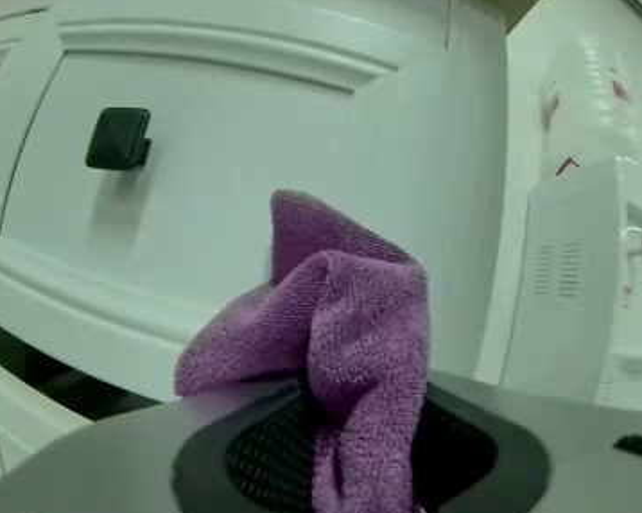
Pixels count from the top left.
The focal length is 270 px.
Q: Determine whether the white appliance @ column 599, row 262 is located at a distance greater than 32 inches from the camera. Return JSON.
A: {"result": false}
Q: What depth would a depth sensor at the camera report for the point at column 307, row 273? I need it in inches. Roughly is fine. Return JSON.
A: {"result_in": 3}
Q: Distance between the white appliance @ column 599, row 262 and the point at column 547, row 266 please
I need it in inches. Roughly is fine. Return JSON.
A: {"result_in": 5}
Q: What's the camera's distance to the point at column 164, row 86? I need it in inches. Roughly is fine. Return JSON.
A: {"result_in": 5}
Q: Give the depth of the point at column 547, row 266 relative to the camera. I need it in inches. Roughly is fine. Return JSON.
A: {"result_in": 20}
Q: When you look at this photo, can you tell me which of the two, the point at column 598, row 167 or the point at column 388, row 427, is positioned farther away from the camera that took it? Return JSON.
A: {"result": "point at column 598, row 167"}
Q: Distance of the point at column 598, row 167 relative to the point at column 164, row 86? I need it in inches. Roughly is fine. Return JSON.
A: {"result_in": 28}
